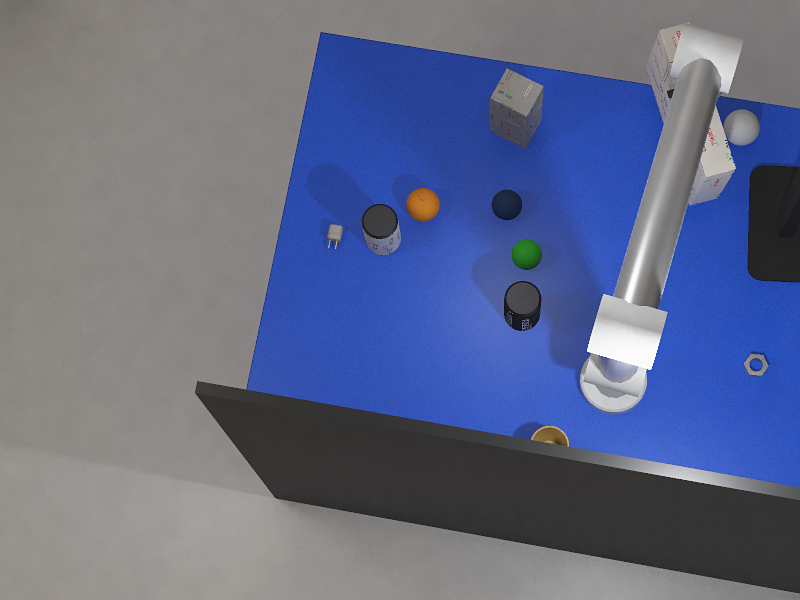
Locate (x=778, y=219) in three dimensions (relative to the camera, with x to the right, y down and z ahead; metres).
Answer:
(0.697, -0.148, 3.689)

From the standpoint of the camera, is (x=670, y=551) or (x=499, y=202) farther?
(x=670, y=551)

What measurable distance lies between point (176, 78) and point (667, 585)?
1606 mm

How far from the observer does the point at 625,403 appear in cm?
359.6

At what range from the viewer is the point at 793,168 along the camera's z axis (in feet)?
12.173

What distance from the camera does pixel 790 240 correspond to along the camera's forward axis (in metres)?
3.678

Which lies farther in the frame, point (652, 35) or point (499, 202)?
point (652, 35)

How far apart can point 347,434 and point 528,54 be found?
5.071 feet

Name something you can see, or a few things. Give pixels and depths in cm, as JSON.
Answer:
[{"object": "ball", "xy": [741, 127], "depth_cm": 367.7}, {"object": "nut", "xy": [758, 359], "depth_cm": 362.5}]

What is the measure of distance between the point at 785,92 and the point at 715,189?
1070 millimetres

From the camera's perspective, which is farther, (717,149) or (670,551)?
(670,551)

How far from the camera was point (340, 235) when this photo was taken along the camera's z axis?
3.712 metres

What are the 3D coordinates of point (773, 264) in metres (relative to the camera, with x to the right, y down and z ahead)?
(0.684, -0.065, 3.669)

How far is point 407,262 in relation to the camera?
3.713 meters

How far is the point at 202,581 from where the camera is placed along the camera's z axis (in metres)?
4.364

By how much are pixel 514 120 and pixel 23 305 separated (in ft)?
4.700

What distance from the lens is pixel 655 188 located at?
3098 mm

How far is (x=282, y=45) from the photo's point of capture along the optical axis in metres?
4.650
